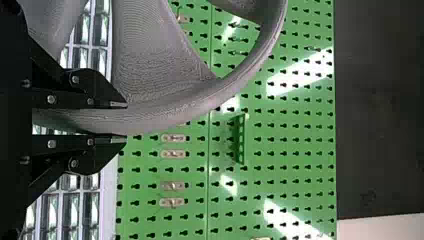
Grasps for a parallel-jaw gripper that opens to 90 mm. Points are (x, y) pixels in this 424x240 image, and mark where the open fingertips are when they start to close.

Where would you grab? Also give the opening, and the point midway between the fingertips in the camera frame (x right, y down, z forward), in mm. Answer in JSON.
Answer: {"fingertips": [[233, 139], [251, 138]], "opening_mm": 62, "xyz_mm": [96, 55, 698]}

